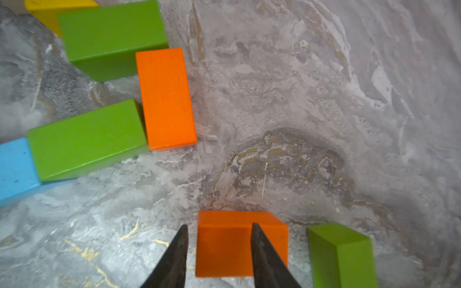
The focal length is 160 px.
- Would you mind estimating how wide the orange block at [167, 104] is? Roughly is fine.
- 29 millimeters
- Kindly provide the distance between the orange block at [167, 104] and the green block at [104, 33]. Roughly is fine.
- 57 millimeters
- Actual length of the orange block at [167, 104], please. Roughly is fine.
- 60 millimeters
